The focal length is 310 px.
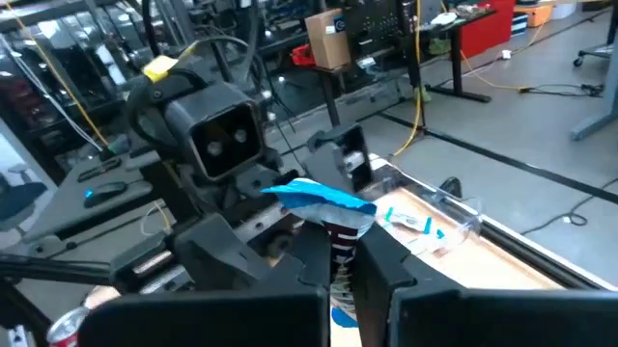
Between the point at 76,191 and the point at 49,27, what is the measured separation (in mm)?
2467

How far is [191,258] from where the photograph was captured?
6.38 inches

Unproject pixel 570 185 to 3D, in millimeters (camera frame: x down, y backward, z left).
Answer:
(70, -1773, -1458)

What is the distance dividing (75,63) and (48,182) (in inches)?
43.08

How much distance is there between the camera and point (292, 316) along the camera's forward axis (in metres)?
0.035

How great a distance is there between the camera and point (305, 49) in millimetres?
2853

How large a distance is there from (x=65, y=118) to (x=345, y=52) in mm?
2549

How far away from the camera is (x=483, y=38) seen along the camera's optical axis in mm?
4100

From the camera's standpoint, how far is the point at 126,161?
947mm

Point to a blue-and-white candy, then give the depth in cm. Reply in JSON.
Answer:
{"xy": [323, 197], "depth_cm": 9.3}

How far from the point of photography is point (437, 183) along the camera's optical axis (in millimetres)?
2124

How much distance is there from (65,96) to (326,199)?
355.1 centimetres

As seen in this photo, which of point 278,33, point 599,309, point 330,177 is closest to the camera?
point 599,309

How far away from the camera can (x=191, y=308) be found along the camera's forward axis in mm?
35

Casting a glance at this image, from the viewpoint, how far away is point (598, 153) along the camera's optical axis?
193.4cm

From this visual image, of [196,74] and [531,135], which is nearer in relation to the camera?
[196,74]

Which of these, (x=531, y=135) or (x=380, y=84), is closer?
(x=531, y=135)

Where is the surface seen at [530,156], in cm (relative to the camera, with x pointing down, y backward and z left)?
(-11.4, -210.3, -145.8)
